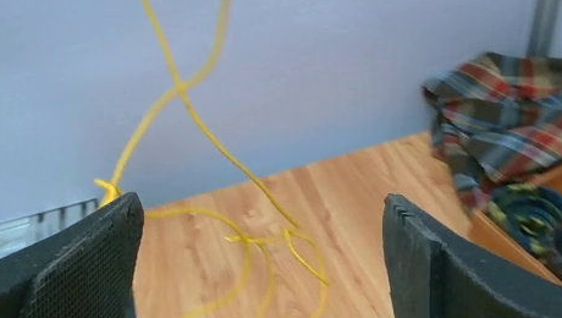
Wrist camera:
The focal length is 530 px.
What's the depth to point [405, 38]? 76.7 cm
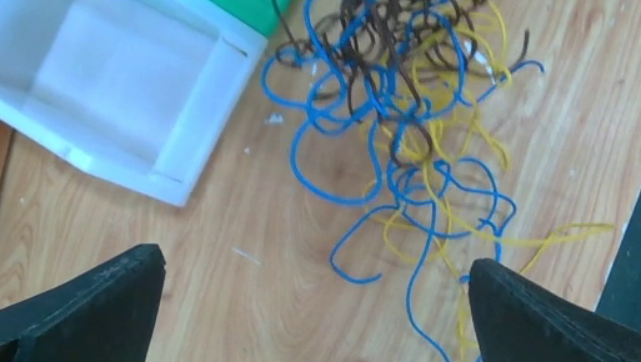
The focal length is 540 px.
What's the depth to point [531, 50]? 33.2 cm
